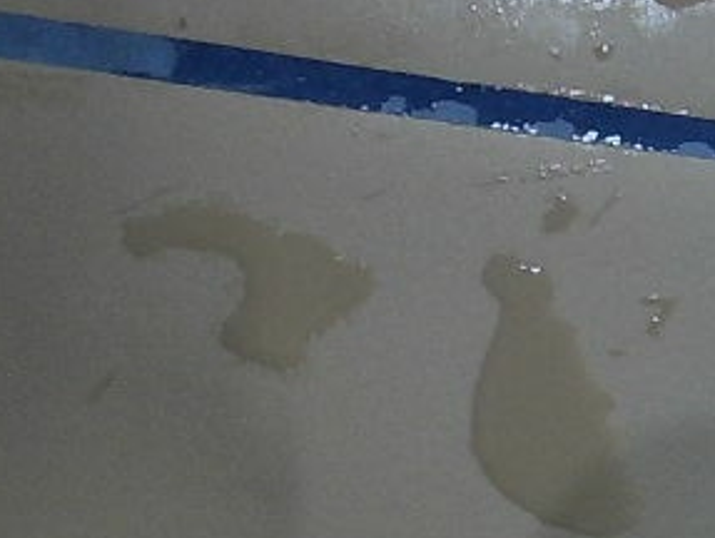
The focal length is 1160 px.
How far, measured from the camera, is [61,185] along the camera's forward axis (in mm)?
246

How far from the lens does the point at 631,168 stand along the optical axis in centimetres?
27.4

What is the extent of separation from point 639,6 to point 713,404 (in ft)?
0.319

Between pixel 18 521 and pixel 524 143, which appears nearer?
pixel 18 521

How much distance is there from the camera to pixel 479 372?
25.9 centimetres

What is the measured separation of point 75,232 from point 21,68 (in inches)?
1.39

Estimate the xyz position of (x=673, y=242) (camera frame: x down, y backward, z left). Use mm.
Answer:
(-6, -274, -76)

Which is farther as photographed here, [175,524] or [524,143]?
[524,143]

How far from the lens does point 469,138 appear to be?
0.266 meters

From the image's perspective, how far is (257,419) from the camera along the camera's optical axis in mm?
248

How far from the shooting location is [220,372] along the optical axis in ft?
0.812

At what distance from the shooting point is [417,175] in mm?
262

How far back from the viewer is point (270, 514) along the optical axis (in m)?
0.245

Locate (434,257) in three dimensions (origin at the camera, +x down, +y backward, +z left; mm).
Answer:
(-2, -261, -17)

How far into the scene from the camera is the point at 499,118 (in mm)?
268

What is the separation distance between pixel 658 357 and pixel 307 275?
0.085 meters

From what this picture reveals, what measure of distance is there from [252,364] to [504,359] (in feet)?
0.186

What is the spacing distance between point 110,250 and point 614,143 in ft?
0.387

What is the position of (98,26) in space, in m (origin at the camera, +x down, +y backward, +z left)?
(-0.050, -0.252, 0.054)

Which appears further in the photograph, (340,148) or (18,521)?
(340,148)

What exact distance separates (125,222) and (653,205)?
12.2 cm
